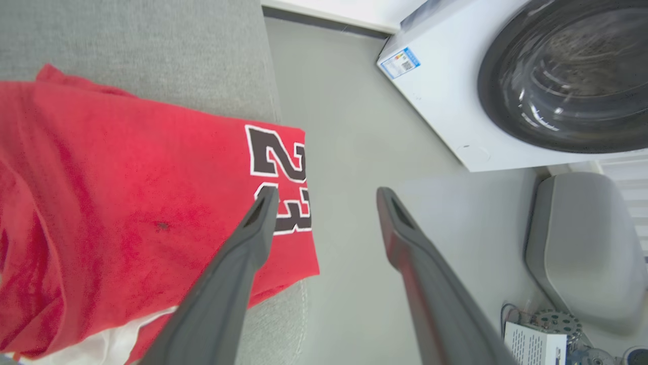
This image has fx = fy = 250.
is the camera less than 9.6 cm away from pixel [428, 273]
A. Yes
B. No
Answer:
A
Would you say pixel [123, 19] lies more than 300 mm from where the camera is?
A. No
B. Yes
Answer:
A
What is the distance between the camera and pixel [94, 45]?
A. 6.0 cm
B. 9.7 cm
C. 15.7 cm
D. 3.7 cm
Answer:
C
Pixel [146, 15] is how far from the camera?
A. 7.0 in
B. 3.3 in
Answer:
A
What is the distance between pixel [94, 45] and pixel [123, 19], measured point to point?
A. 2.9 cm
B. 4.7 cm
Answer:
A
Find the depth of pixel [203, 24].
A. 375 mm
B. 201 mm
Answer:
B
